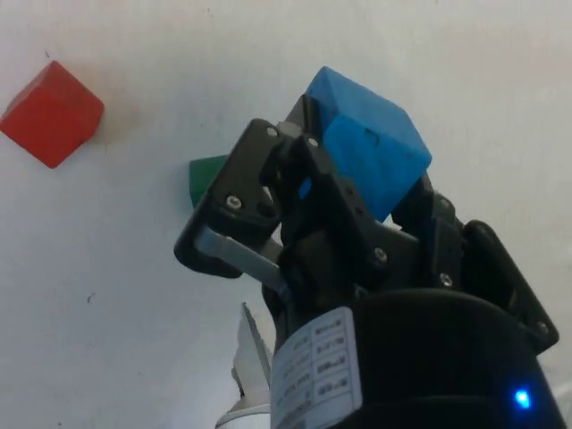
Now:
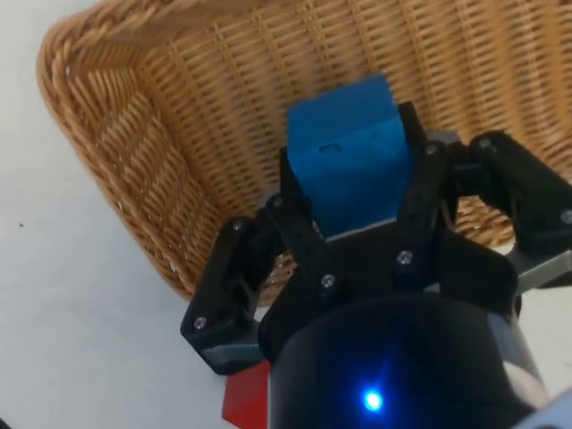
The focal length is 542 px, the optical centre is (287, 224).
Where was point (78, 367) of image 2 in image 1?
out of view
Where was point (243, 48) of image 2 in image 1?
out of view
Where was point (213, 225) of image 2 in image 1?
out of view
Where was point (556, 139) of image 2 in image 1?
out of view
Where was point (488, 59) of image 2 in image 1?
out of view
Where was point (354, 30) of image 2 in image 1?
out of view
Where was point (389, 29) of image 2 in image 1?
out of view
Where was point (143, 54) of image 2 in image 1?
out of view
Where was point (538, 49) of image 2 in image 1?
out of view
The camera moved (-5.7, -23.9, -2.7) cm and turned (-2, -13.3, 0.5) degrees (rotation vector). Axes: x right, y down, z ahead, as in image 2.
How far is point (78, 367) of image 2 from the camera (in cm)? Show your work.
Same point in image 1: out of view, so can't triangulate
Depth by eye: about 49.5 cm
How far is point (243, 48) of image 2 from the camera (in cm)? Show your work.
Same point in image 1: out of view, so can't triangulate
Depth by eye: about 29.5 cm
